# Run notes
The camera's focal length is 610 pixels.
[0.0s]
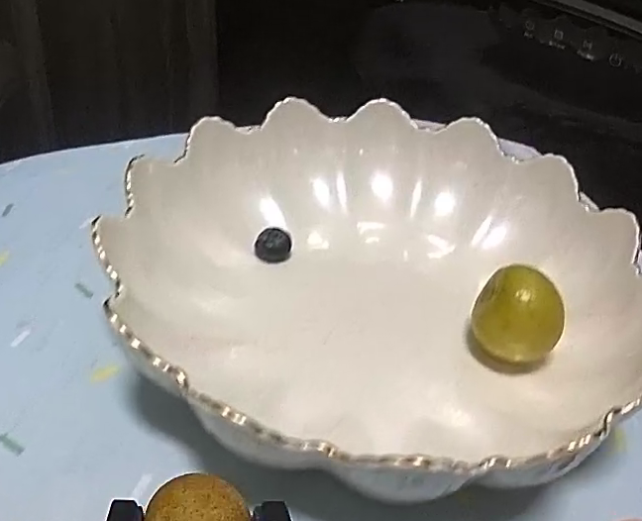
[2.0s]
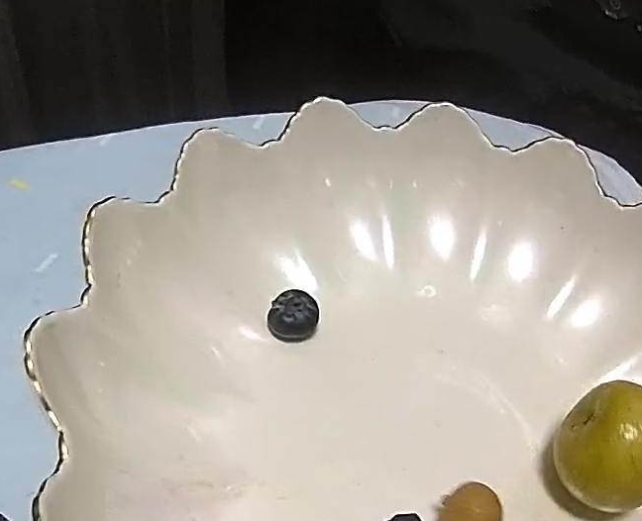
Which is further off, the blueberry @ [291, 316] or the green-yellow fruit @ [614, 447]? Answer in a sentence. Between the green-yellow fruit @ [614, 447] and the blueberry @ [291, 316], the one that lies farther from the camera is the blueberry.
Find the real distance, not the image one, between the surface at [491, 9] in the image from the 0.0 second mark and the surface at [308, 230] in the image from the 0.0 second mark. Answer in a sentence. Measured in 3D, the distance from the surface at [491, 9] in the image from the 0.0 second mark to the surface at [308, 230] in the image from the 0.0 second mark is 0.316 m.
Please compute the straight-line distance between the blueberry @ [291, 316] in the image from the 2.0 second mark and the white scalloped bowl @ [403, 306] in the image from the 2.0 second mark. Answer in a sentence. The distance of the blueberry @ [291, 316] in the image from the 2.0 second mark from the white scalloped bowl @ [403, 306] in the image from the 2.0 second mark is about 0.058 m.
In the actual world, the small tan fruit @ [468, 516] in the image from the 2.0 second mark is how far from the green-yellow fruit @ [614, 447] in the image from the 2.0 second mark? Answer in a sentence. The direct distance between the small tan fruit @ [468, 516] in the image from the 2.0 second mark and the green-yellow fruit @ [614, 447] in the image from the 2.0 second mark works out to 0.058 m.
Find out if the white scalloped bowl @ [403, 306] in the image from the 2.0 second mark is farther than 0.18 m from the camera yes
